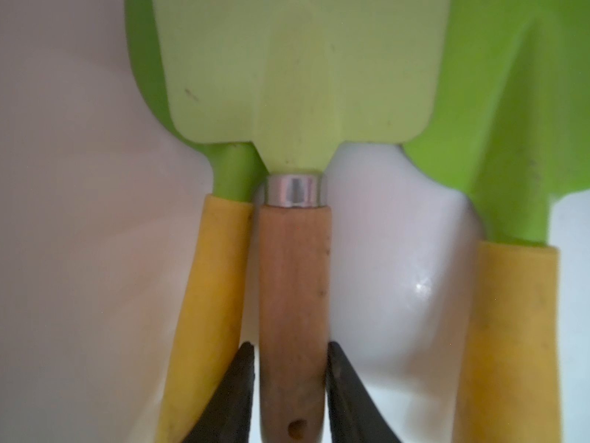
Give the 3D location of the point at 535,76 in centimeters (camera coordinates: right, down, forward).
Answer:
(6.0, -3.4, 6.3)

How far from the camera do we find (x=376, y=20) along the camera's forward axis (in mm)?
61

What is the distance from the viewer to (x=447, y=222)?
80mm

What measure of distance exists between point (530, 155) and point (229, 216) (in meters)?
0.083

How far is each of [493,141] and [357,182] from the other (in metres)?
0.037

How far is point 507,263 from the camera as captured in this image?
0.069 metres

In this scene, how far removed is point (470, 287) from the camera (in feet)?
0.277

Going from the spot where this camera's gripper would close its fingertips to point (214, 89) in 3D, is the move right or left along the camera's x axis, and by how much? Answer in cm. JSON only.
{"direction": "left", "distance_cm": 1.9}

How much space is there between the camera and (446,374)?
9.5 centimetres

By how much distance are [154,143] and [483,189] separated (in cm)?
10.8

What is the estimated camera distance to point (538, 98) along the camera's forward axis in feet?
0.207

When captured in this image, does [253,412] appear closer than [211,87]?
No

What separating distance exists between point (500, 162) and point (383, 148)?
30 mm

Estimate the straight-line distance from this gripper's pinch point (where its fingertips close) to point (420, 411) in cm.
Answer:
5.8

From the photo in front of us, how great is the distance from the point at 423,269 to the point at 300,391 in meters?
0.054

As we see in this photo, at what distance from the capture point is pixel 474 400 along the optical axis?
73 mm

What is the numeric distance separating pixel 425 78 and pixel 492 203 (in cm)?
3.8

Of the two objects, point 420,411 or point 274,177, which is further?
point 420,411

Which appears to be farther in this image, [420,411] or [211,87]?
[420,411]

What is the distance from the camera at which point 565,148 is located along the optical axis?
6.4cm

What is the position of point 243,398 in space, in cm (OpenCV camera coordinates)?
(-1.5, 4.9, 7.3)

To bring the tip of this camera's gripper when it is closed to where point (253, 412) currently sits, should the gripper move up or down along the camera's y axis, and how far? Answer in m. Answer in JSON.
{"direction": "down", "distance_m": 0.027}

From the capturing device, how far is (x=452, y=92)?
6.8 centimetres

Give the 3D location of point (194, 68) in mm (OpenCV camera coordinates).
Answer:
(-27, -39, 66)

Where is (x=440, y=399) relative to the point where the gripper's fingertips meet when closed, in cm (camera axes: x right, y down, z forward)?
(5.9, 1.6, 0.3)
